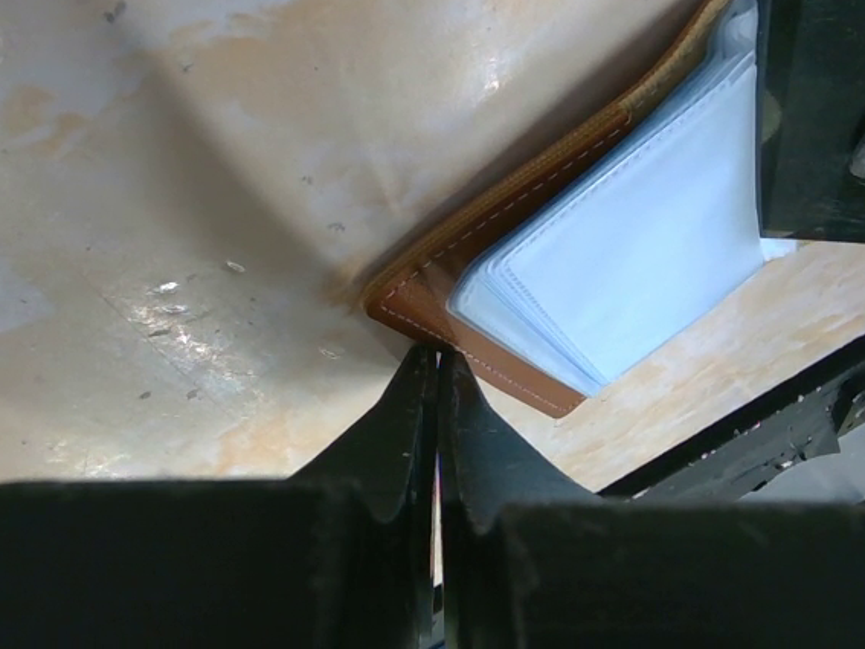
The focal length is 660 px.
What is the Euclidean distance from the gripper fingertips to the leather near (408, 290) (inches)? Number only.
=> 1.2
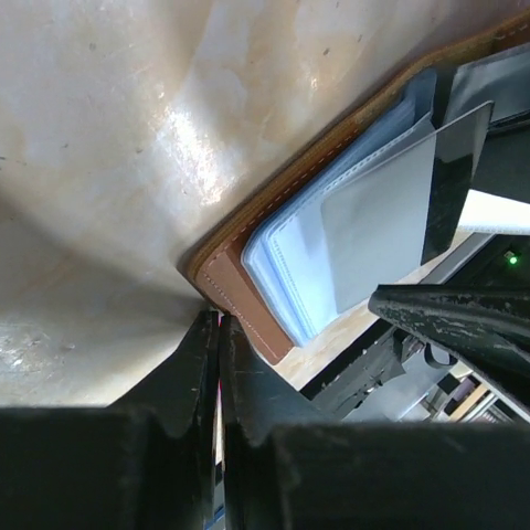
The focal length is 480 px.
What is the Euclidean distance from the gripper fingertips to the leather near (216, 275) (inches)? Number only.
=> 1.0
